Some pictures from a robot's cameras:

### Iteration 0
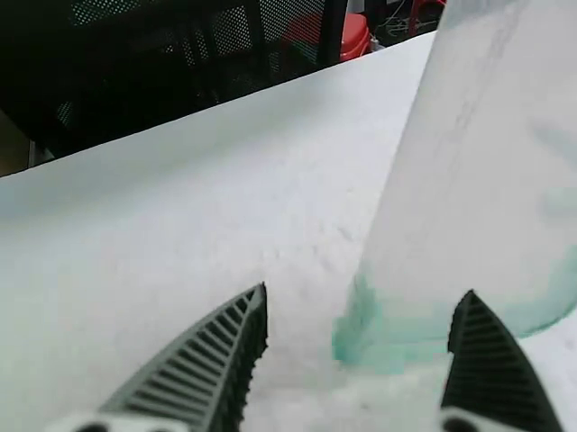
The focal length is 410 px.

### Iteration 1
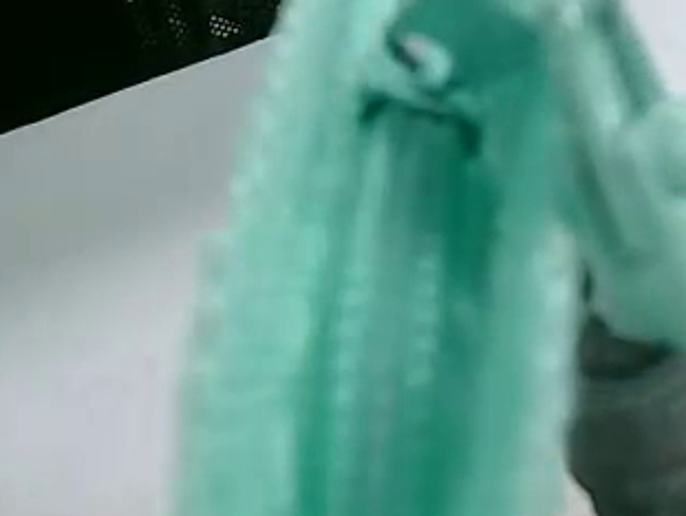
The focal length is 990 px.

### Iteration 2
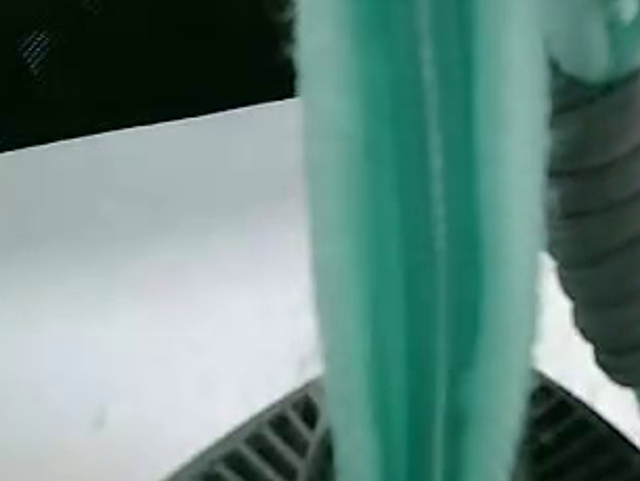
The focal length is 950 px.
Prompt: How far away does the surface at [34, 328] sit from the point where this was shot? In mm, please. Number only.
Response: 377

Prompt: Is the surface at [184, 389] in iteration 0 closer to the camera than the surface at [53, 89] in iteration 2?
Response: yes

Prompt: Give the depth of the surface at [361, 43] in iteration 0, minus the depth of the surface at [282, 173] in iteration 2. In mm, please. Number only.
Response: 744

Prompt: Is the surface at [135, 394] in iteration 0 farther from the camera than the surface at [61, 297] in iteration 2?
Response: no

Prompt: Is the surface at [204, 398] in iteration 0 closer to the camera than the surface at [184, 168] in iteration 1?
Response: yes

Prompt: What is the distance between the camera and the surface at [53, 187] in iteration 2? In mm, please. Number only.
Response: 441

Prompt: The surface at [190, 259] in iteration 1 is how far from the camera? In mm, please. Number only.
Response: 366

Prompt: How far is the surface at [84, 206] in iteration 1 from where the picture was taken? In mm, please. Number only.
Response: 392

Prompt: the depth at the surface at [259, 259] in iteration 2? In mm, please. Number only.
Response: 390

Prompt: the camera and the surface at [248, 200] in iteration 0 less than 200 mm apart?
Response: no

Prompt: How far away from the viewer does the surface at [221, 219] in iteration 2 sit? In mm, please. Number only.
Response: 410

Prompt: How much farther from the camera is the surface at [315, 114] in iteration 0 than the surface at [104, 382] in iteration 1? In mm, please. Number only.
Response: 102

